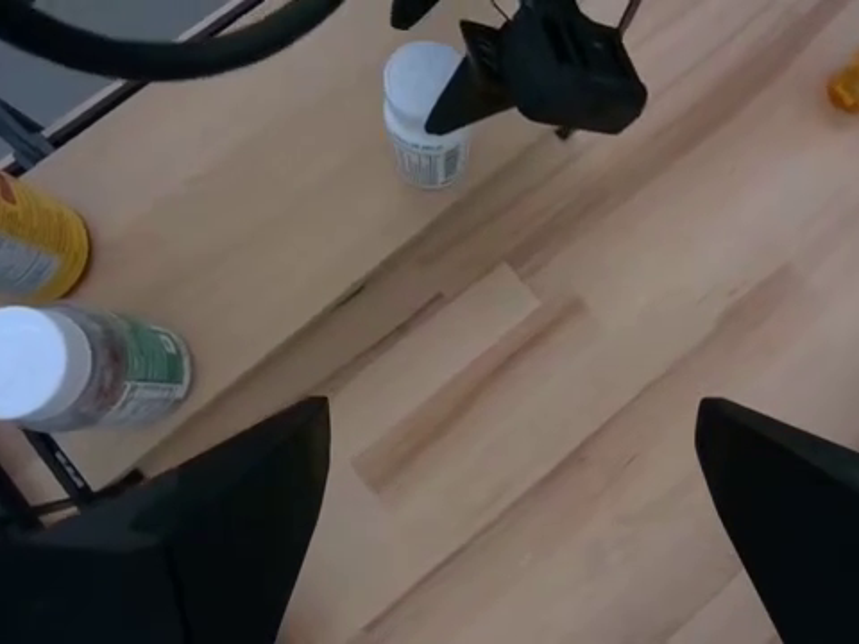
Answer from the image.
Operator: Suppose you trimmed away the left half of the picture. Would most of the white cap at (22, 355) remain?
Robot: no
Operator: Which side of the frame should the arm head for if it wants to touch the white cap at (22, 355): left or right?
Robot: left
